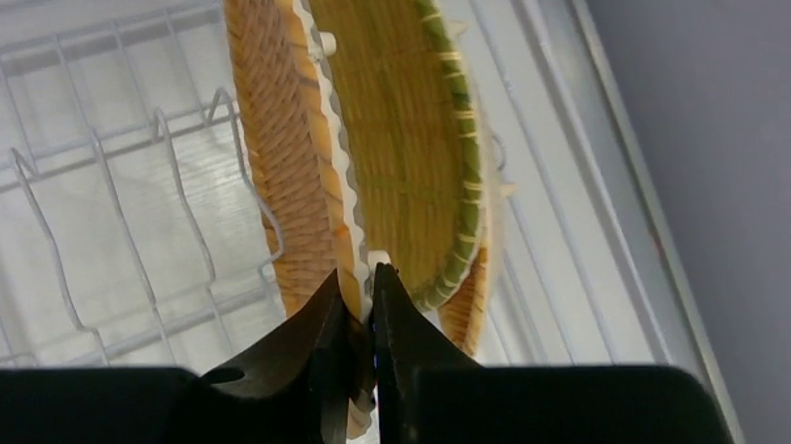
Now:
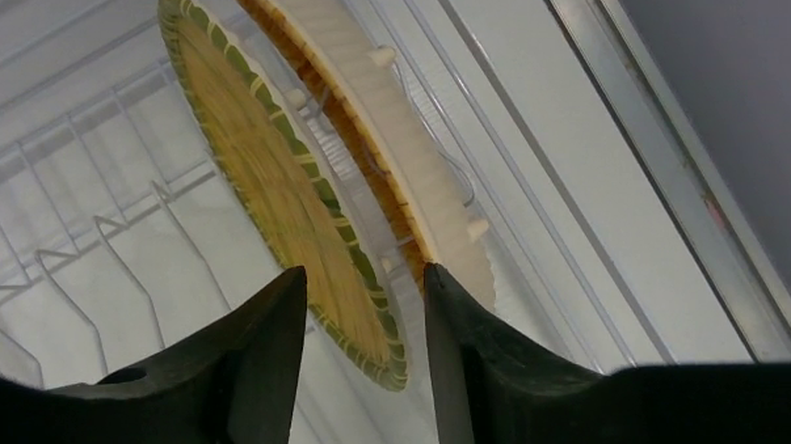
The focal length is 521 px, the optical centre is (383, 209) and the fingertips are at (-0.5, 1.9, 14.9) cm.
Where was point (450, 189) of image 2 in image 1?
[491, 154]
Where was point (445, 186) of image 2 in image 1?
[489, 149]
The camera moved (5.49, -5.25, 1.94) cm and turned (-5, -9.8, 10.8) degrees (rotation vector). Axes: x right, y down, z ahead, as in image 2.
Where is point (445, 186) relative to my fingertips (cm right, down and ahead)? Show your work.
Same point in image 1: (489, 149)
Lens distortion: small
Corrected for the turn = (489, 149) rotated by (5, 9.8, -10.8) degrees = (569, 69)
Parallax in x = 569 - 445 = 124 px
Pixels from centre = 569 - 383 = 186 px
Depth = (focal length · move right - pixels from centre · move ahead) / parallax = (521 · 5.49 - 186 · 1.94) / 124 = (2860.29 - 360.84) / 124 = 2499.45 / 124 = 20.2 cm
Right of the camera = (x - centre x) · depth / focal length = (445 - 383) · 20.2 / 521 = 2.4 cm
Down from the camera = (y - centre y) · depth / focal length = (186 - 209) · 20.2 / 521 = -0.9 cm
Offset = (right, down, depth) - fingertips = (2.4, -0.9, 20.2) - (-0.5, 1.9, 14.9) = (2.9, -2.8, 5.3) cm
Would the fingertips close on that exact spot? no
